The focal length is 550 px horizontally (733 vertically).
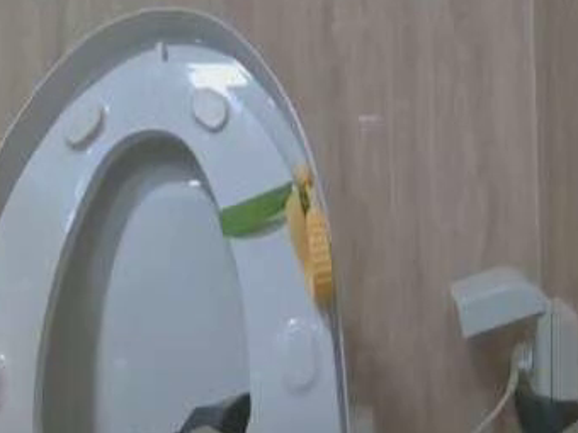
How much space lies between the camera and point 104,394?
60.0 cm

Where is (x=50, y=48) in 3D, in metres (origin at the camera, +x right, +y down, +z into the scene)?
(-0.351, -0.188, 0.886)

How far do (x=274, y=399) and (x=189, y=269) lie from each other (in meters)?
0.15

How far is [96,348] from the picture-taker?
60.5cm

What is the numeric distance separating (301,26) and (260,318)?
0.43 meters

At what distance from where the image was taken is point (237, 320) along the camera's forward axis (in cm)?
57.3

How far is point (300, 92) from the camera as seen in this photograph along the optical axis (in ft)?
2.76

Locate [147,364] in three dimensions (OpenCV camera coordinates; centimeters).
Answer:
(-14.4, 11.5, 59.4)

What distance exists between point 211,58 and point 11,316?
273 mm

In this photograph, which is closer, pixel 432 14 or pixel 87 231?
pixel 87 231

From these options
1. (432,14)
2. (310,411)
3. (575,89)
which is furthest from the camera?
(432,14)

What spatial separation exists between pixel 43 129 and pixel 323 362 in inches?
13.89

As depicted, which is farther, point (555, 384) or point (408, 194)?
point (408, 194)

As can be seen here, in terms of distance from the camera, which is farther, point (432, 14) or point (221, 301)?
point (432, 14)

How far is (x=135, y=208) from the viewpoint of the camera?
61.2cm

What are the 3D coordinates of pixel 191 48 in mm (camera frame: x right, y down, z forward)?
(-102, -136, 619)

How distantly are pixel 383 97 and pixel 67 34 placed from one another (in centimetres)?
47.8

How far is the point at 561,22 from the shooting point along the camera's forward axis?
0.69 m

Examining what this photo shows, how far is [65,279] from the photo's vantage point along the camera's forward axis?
1.906 feet

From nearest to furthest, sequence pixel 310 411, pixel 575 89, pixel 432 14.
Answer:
pixel 310 411 → pixel 575 89 → pixel 432 14

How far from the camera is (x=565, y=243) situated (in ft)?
2.28

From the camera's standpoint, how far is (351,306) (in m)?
0.84
